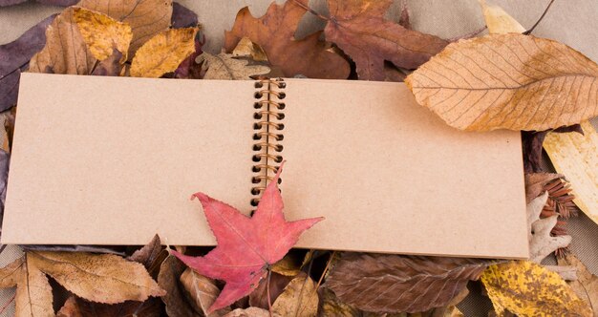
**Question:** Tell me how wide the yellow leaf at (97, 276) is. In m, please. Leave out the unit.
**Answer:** 0.039

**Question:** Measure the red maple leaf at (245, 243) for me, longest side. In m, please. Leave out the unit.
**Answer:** 0.130

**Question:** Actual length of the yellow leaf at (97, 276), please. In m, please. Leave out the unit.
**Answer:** 0.115

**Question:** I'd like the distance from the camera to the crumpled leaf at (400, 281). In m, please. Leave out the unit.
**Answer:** 0.702

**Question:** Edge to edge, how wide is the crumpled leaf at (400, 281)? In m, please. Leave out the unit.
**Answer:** 0.045

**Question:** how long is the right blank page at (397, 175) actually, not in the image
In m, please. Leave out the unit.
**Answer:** 0.214

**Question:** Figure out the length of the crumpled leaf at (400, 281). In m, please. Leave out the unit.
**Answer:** 0.127

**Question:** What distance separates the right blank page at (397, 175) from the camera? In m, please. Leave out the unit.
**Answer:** 0.712

